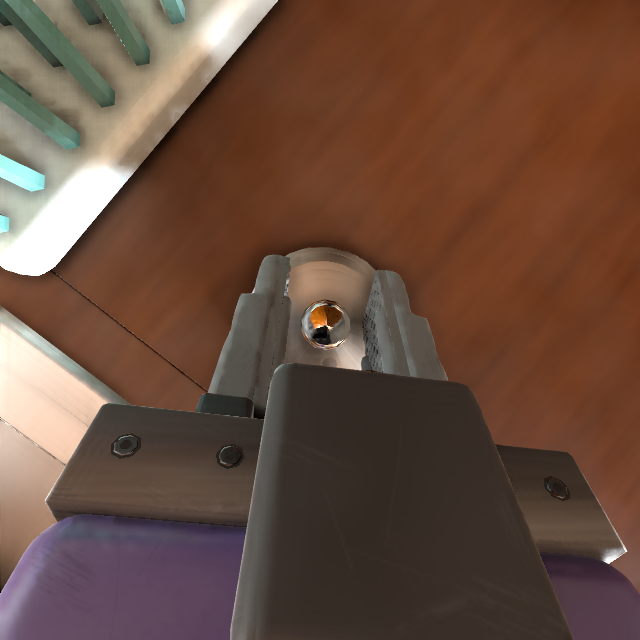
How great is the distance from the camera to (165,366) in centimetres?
16.9

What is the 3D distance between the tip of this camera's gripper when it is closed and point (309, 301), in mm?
11

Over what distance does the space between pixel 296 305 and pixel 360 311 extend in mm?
28

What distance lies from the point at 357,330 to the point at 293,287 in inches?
1.33

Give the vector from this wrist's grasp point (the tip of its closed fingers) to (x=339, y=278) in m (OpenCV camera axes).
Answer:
(0.005, -0.006, 0.008)

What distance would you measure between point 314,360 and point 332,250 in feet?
0.161

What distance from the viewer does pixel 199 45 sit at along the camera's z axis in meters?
0.142

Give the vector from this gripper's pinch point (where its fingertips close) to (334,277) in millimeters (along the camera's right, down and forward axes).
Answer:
(3, -7, 8)

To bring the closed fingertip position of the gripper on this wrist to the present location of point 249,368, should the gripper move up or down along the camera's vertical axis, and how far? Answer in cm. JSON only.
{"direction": "down", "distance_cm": 2.4}

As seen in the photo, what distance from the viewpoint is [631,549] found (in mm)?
190

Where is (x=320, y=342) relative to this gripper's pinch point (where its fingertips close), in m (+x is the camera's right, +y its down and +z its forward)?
(-0.003, 0.020, -0.011)

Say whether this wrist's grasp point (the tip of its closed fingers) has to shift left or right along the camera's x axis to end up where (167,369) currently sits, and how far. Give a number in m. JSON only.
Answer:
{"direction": "left", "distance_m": 0.072}

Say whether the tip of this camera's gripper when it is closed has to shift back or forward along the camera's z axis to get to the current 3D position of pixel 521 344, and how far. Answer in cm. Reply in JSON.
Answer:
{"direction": "forward", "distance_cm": 2.3}

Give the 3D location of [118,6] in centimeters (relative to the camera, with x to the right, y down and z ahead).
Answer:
(-6.1, -9.5, 11.5)

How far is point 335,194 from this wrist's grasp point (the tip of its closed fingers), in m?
0.047

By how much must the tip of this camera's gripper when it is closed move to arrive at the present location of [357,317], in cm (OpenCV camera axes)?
(1.3, 1.1, 0.9)

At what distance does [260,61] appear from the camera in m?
0.166

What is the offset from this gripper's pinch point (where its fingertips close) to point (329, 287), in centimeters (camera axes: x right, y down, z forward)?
(0.1, -0.2, 0.7)

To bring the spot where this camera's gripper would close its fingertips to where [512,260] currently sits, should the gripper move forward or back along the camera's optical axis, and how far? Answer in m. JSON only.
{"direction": "forward", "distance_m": 0.021}

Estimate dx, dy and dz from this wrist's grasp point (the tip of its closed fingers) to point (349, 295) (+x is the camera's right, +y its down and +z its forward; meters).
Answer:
(0.009, 0.001, 0.008)
